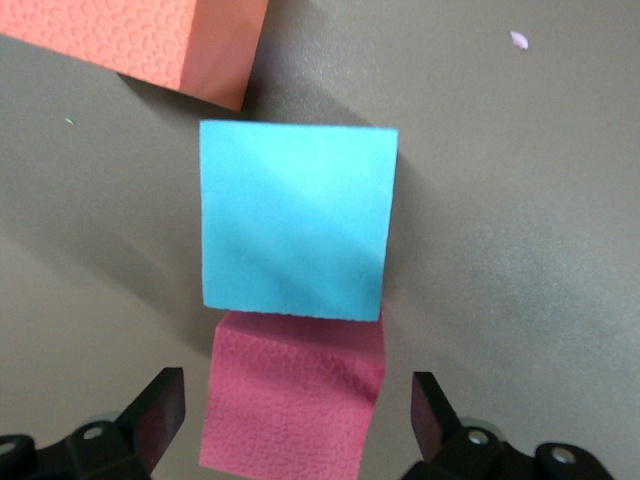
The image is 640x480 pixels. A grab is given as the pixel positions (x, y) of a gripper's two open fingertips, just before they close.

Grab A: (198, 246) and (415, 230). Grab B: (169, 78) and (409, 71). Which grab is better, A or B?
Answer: A

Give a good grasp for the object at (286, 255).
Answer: [[192, 210], [420, 244]]

